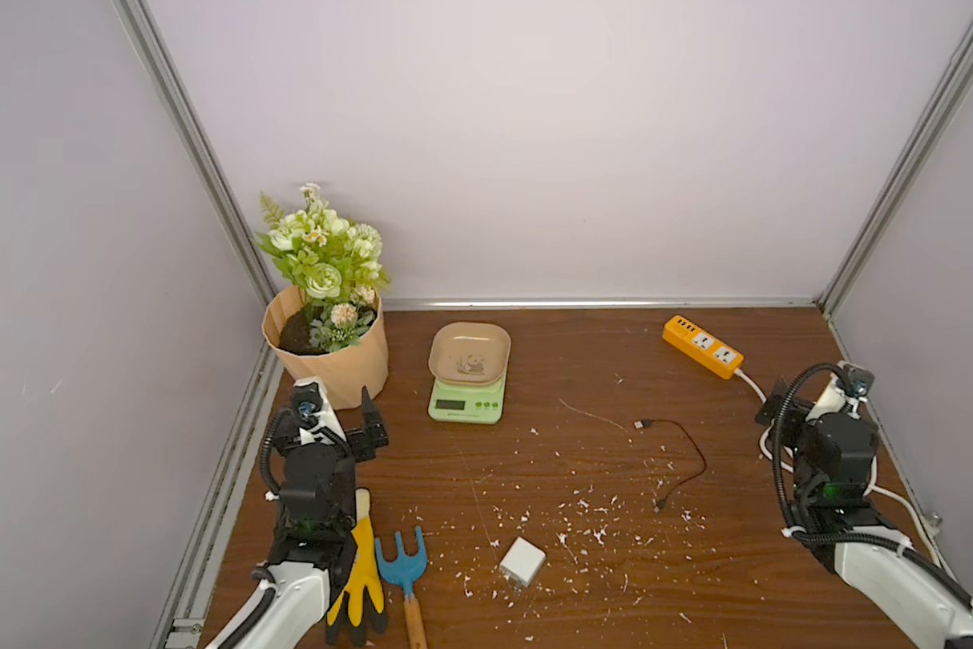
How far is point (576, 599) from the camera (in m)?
0.850
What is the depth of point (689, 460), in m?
1.004
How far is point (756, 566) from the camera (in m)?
0.882
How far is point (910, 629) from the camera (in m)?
0.513
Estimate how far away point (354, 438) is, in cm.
74.4
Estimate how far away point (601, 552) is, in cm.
89.5
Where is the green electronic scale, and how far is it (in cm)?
(451, 403), 106.3 cm
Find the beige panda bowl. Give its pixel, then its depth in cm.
(462, 354), 110.3 cm
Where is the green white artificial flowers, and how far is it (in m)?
(337, 273), 0.914 m
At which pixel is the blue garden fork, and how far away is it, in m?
(402, 566), 0.872 m
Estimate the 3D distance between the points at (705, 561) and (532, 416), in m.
0.371
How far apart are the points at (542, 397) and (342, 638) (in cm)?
50.9
